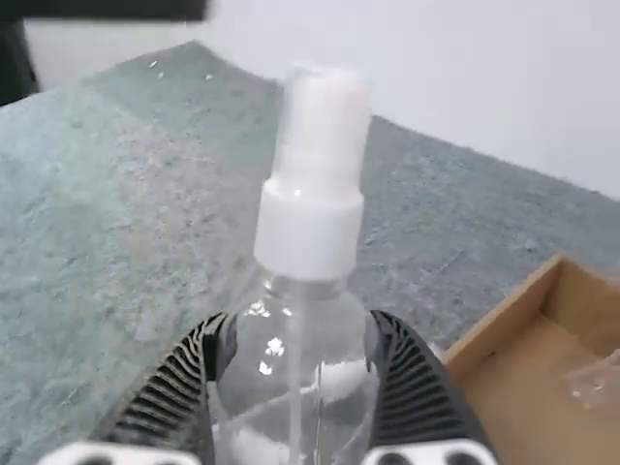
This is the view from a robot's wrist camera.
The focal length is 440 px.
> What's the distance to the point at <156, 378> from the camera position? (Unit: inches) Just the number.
3.6
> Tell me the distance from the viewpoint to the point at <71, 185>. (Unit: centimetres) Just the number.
41.7
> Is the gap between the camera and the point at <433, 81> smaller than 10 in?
no
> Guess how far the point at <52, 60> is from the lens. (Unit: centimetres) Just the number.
100.6
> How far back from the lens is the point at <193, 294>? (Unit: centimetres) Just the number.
31.6
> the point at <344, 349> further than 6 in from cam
no
